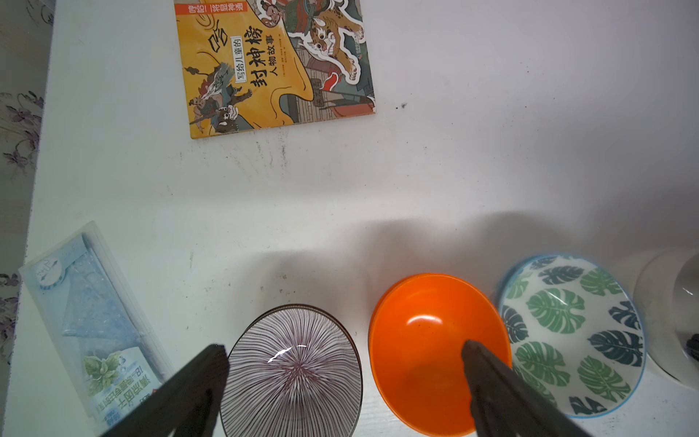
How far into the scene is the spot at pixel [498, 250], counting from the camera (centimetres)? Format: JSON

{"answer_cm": 28.4}

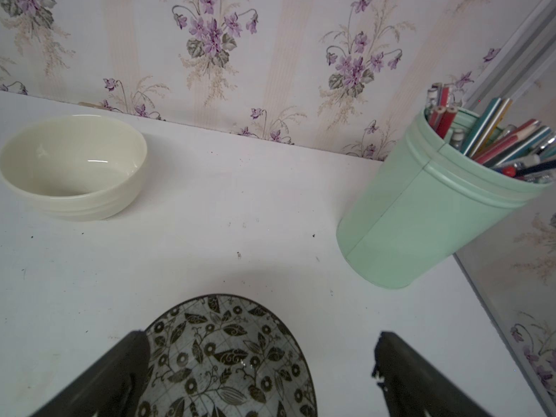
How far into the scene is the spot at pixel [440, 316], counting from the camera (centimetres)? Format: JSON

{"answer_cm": 28.1}

